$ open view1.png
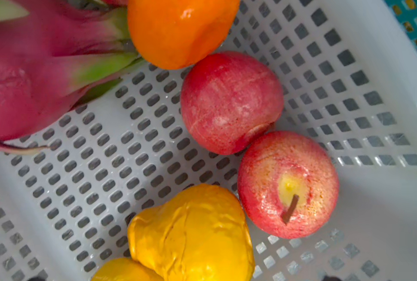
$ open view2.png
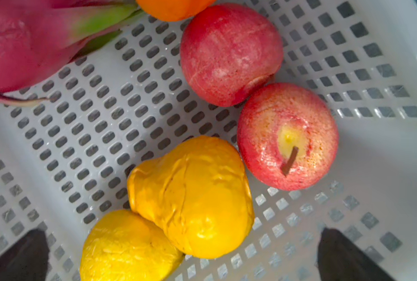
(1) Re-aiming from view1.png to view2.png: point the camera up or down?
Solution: Down
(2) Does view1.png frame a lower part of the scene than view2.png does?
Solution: No
